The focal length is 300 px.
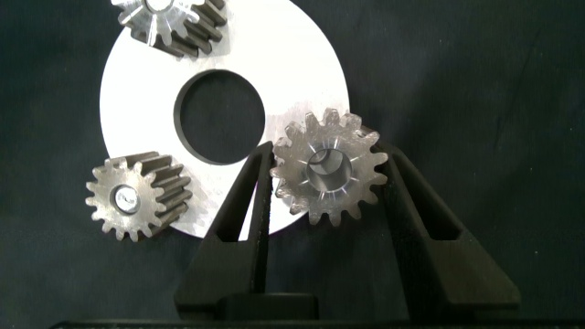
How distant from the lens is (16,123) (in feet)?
0.579

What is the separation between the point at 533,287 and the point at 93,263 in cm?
25.6

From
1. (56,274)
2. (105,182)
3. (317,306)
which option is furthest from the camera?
(56,274)

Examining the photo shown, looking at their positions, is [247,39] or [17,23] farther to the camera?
[17,23]

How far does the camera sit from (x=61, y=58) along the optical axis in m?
0.166

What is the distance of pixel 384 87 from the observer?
0.149m

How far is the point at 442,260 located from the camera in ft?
0.234

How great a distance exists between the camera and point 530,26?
0.138 m

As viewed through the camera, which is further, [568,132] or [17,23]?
[17,23]

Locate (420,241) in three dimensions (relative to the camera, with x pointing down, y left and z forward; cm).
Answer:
(2.0, -3.2, 7.7)

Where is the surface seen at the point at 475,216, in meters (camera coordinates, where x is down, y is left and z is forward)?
(0.027, -0.094, 0.154)

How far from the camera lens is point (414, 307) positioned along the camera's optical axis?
83 mm

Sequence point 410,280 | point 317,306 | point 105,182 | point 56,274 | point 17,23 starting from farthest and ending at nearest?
point 56,274 > point 17,23 > point 105,182 > point 410,280 > point 317,306

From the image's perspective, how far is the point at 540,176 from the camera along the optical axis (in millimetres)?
148

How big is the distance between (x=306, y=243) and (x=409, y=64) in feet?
0.356

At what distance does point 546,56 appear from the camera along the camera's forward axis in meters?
0.139

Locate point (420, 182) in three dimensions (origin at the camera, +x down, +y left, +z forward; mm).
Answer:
(6, -39, 95)

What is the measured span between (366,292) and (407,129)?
94 millimetres

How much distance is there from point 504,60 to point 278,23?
0.110 metres

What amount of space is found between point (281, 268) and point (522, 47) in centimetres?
16.7

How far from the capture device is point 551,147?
0.145 meters

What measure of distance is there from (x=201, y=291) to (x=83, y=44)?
168mm

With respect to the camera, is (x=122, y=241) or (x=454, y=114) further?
(x=122, y=241)
